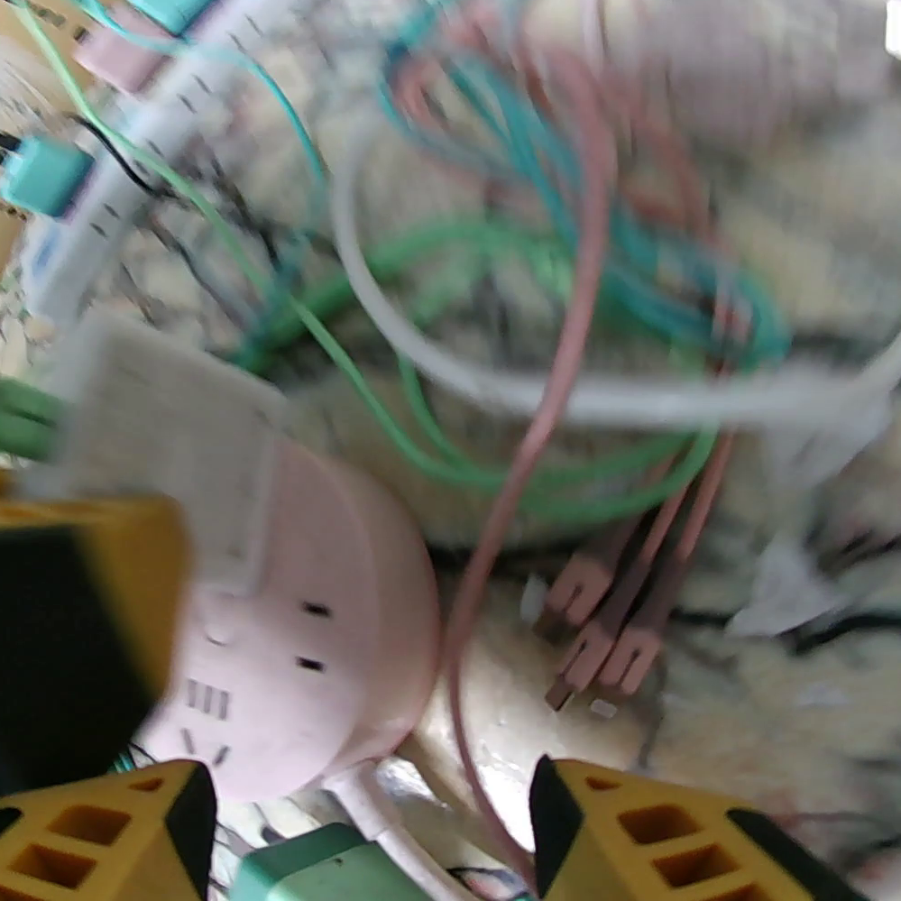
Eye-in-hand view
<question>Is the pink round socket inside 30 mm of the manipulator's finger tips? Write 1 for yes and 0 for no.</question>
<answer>0</answer>
